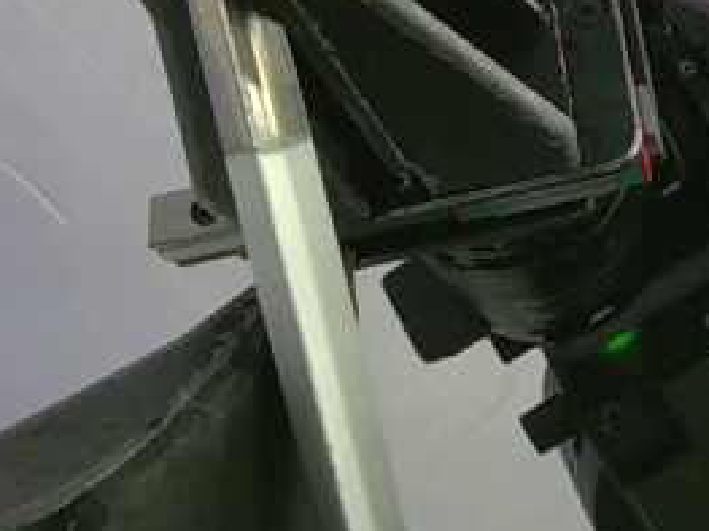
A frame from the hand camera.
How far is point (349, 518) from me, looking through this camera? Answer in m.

Approximately 0.114 metres.

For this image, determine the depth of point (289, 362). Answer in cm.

11.3 centimetres, roughly.

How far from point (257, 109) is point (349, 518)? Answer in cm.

My estimate is 3.9 centimetres.

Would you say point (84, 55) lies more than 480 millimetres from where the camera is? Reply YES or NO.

YES.

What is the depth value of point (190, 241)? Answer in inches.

I'd say 7.3 inches.

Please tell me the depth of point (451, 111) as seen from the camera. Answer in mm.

Maybe 143 millimetres.

